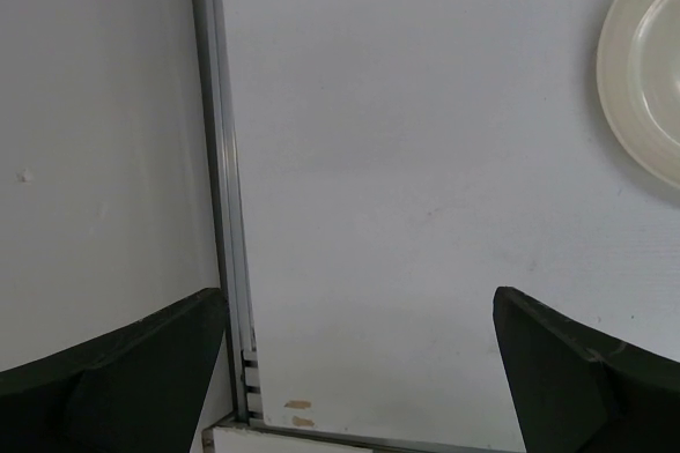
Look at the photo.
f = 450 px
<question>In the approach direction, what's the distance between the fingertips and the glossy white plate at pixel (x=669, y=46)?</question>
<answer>0.222 m</answer>
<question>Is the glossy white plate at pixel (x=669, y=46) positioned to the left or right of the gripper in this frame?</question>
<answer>Right</answer>
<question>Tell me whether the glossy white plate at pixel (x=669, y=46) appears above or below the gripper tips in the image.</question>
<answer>Above</answer>
